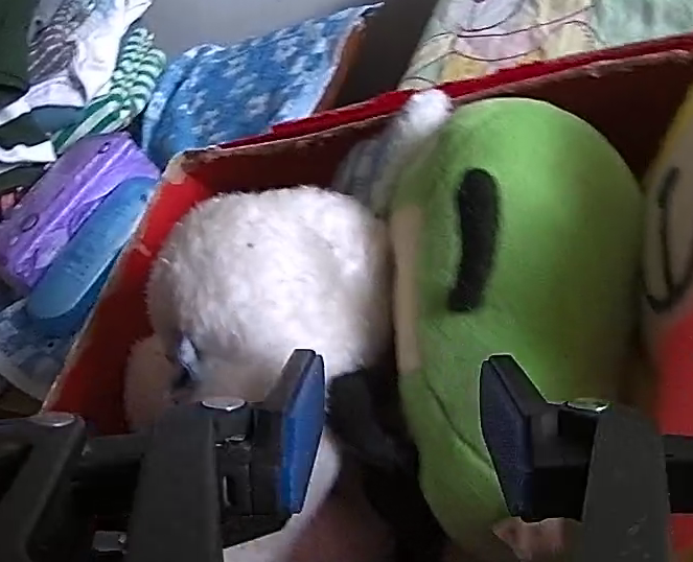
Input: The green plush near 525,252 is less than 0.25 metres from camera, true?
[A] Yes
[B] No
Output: A
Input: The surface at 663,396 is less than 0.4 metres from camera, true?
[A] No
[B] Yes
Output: B
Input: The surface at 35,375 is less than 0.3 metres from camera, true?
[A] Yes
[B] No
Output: B
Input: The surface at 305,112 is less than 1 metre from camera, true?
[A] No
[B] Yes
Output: B
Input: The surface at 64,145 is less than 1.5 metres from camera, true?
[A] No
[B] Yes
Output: B
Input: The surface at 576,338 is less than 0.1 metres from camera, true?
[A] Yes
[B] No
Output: B
